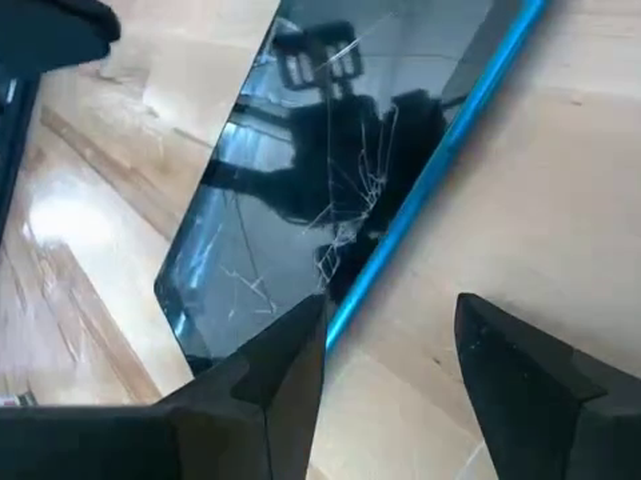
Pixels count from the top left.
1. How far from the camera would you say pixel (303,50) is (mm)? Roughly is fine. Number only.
162
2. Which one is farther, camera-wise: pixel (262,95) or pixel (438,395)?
pixel (262,95)
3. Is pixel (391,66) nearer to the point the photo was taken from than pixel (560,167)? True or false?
false
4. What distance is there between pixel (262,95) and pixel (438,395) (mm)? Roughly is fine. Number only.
130
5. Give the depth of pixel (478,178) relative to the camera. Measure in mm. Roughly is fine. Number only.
116
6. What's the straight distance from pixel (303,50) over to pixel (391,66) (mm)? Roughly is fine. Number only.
44
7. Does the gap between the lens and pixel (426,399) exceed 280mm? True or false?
false
